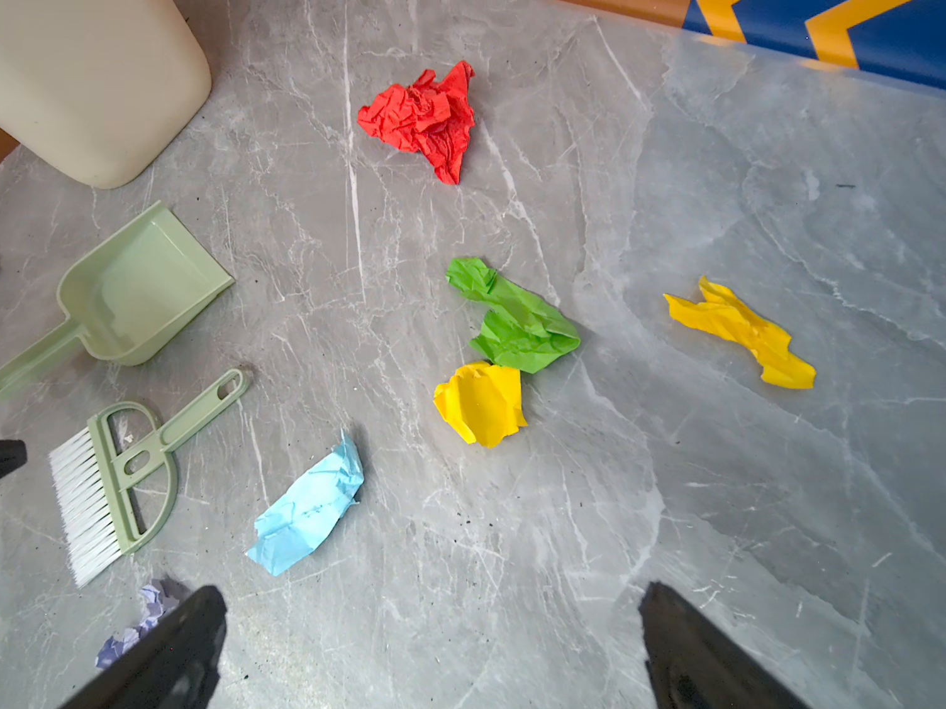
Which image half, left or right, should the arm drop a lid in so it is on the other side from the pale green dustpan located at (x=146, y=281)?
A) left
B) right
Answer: B) right
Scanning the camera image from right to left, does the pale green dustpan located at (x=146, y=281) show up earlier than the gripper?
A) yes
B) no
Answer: B) no
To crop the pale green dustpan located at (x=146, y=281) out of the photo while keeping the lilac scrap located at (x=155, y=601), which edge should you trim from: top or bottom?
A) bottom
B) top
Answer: B) top
